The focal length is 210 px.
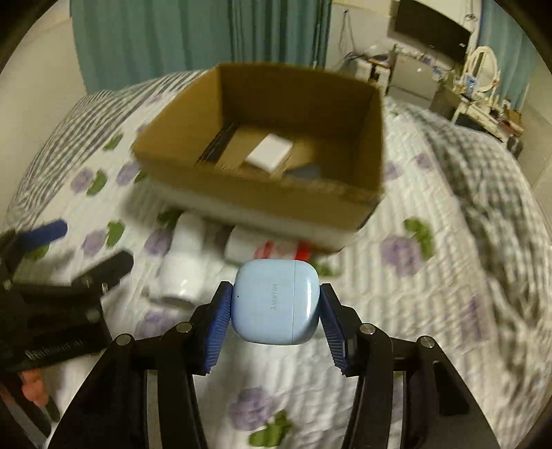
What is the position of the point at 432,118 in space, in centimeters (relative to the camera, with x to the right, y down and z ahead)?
(32.4, -23.5, 30.6)

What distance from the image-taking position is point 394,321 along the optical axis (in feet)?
0.504

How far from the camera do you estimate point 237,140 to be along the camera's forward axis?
0.290 meters

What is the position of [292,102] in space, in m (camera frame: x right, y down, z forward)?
(0.023, -0.180, 0.256)

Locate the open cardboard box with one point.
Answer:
(373, 138)

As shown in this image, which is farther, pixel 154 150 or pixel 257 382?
pixel 154 150

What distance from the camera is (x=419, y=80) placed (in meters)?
1.031

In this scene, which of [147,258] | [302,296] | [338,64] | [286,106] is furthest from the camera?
[338,64]

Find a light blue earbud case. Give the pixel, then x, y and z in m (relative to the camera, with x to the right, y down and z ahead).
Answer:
(274, 302), at (-0.001, 0.034, 0.100)

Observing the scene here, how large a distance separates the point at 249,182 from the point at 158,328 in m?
0.152

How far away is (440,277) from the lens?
15.5cm

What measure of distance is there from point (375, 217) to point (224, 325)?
0.197m

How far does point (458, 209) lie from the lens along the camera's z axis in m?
0.184

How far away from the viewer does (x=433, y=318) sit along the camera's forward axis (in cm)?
13.4

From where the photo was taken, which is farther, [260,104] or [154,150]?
[260,104]

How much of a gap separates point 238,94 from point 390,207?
0.258 meters

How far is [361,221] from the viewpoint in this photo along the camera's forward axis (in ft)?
0.485

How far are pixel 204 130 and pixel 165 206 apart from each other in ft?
0.384

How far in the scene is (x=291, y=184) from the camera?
0.132 meters
